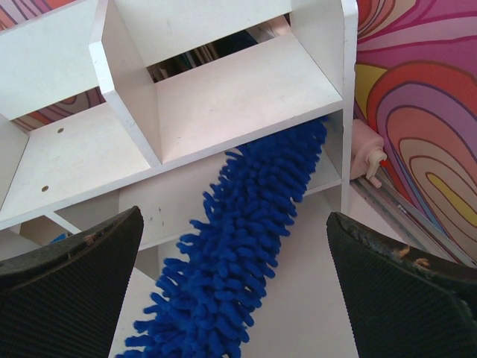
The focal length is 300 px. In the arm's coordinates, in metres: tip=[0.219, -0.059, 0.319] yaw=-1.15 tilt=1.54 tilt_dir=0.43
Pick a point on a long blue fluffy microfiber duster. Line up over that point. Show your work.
Long blue fluffy microfiber duster: pixel (212, 292)
Spot straight below the gripper: (300, 336)
Error right in the image ≈ -0.048 m
Error up in the image ≈ -0.003 m
Image right, in the arm's axes = (cos(yaw), sin(yaw)) = (cos(-1.15), sin(-1.15)) = (0.408, -0.913)
Image up, in the arm's axes = (-sin(yaw), cos(yaw)) = (0.913, 0.408)
Move = error right × image right + error up × image up = -0.048 × (0.408, -0.913) + (-0.003) × (0.913, 0.408) = (-0.022, 0.043) m
Goal = tip + move = (0.219, -0.059) + (-0.022, 0.043) = (0.197, -0.016) m
Length of the move = √((-0.022)² + 0.043²) = 0.048 m
Lined up before moving (within 0.02 m)? 0.048 ≥ 0.02, so no
